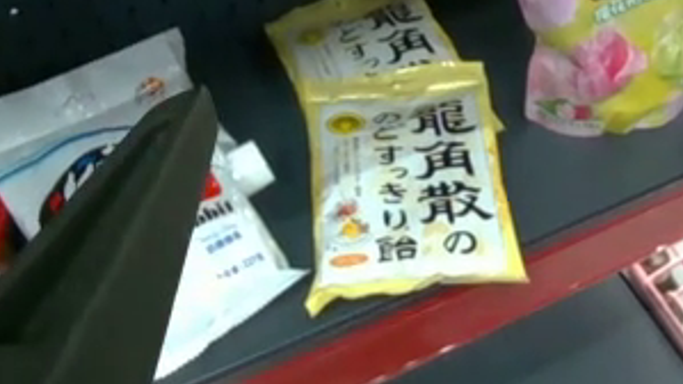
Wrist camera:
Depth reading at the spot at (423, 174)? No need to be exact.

about 488 millimeters

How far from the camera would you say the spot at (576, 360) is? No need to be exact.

about 830 millimeters

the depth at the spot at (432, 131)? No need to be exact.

about 514 millimeters

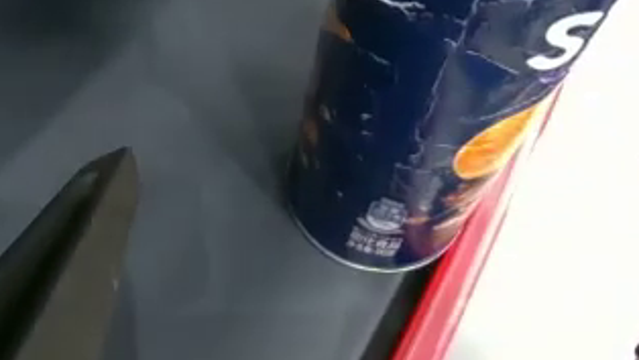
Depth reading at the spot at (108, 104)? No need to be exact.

about 243 millimeters

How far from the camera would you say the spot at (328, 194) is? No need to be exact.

about 198 millimeters

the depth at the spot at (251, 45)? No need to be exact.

about 265 millimeters

